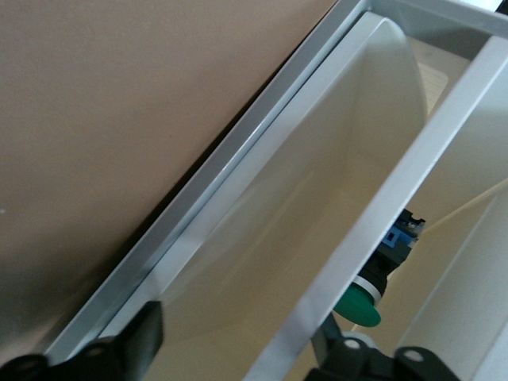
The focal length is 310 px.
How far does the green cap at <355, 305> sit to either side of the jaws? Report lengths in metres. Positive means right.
0.069
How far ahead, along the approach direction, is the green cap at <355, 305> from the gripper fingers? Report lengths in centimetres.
1.8
